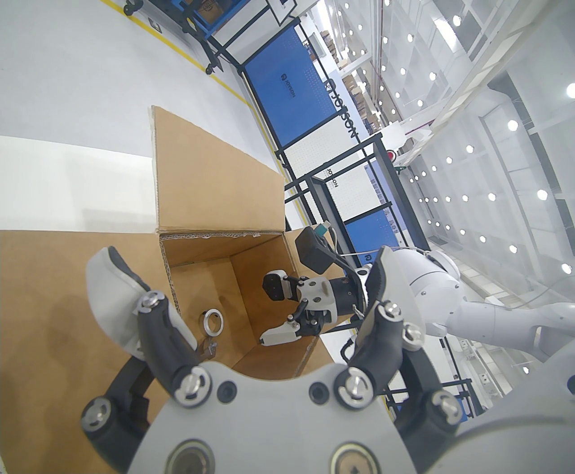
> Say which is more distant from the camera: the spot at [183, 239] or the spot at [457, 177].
That's the spot at [457, 177].
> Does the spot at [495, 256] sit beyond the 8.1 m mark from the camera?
nope
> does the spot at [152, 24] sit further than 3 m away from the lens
nope
